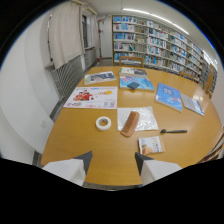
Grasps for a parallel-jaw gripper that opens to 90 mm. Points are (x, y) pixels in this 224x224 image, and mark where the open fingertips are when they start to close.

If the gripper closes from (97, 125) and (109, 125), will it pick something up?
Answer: No

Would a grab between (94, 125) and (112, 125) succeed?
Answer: Yes

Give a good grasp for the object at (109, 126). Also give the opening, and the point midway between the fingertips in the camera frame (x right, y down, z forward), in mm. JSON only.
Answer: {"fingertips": [[94, 125], [113, 122]], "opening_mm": 86, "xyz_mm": [-37, 51, 385]}

